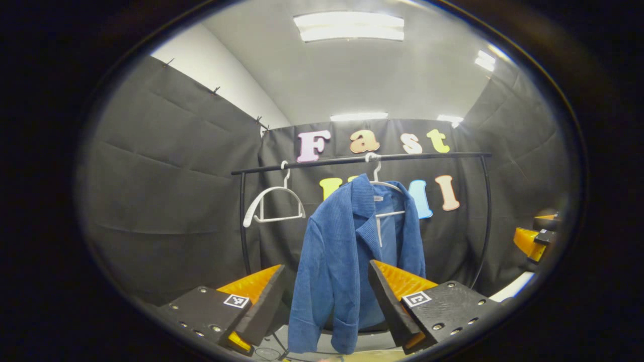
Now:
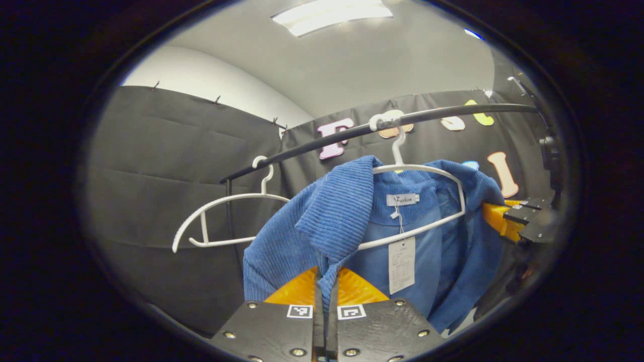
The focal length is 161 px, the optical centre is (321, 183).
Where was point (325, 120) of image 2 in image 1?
[305, 128]
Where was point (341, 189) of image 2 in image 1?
[357, 190]
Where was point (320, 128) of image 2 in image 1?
[300, 135]
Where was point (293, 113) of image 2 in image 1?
[273, 114]
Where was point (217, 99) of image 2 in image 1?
[216, 90]
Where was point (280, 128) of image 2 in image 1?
[262, 128]
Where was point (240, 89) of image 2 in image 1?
[232, 80]
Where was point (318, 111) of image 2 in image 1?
[295, 116]
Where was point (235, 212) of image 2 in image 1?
[219, 201]
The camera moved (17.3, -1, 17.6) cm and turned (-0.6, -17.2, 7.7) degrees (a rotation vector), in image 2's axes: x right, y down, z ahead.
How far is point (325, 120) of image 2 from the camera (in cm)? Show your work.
Same point in image 1: (305, 128)
Lens distortion: too large to triangulate
Depth ~ 126.1 cm
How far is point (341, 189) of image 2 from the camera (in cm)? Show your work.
Same point in image 1: (357, 190)
Lens distortion: small
Corrected for the turn = (357, 190) rotated by (0.6, 17.2, -7.7) degrees = (414, 180)
Shift in x = 414 - 341 = 73 px
Pixels from centre = 414 - 321 = 93 px
Depth = (focal length * move right - pixels from centre * move ahead) / shift = (161 * 17.3 - 93 * 17.6) / 73 = (2785.3 - 1636.8) / 73 = 1148.5 / 73 = 15.7 cm
